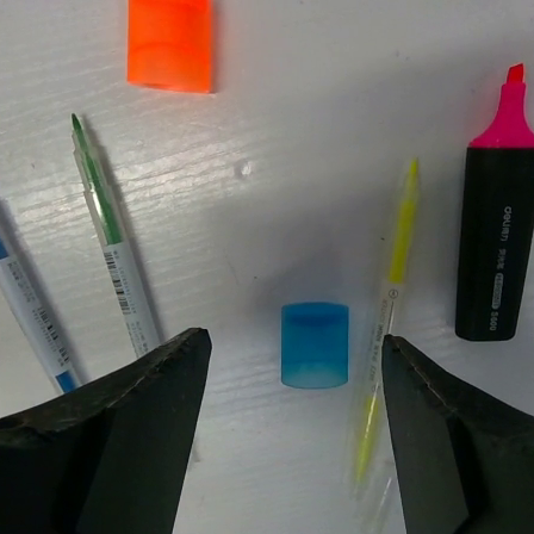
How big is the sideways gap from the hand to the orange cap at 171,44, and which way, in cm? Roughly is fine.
left: 4 centimetres

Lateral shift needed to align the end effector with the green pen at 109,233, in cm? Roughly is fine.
left: 7 centimetres

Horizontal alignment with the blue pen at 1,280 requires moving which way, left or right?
left

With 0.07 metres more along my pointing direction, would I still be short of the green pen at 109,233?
no

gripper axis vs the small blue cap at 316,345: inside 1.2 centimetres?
no

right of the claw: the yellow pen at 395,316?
yes

